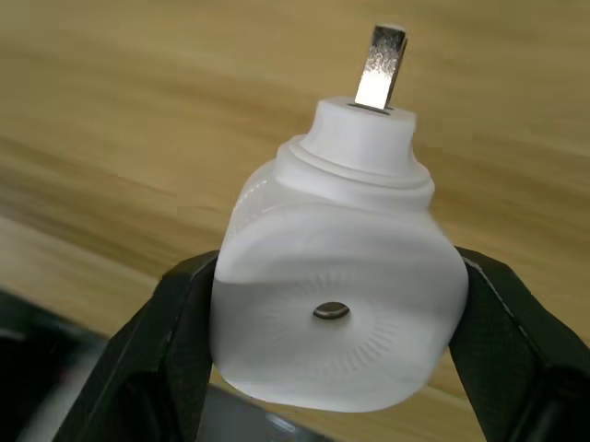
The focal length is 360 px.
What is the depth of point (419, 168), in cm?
8.1
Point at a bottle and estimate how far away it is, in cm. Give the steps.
Pixel: (338, 295)
Endpoints: (321, 408), (381, 26)
Span in the image = √((381 − 321)² + (408 − 26)²) = 387 px
Actual span ≈ 8.9 cm
Depth = focal length × actual span ÷ span in the image = 360 × 8.9 ÷ 387 = 8.3 cm
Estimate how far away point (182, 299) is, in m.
0.071
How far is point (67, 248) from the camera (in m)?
0.254
